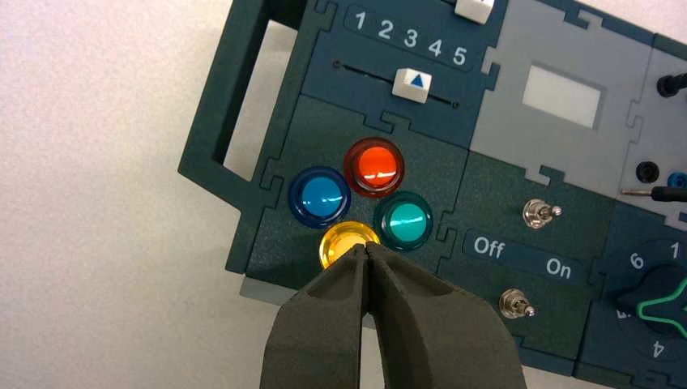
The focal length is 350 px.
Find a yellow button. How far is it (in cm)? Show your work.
Position in the image: (347, 234)
Edge pixels: (319, 251), (370, 227)
Size in pixels = √((370 − 319)² + (251 − 227)²) = 56 px
True size ≈ 2.9 cm
Distance = focal length × true size / size in pixels = 350 × 2.9 / 56 = 18.1 cm
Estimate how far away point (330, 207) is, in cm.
18.1
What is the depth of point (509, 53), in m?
0.204
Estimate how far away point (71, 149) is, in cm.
24.7
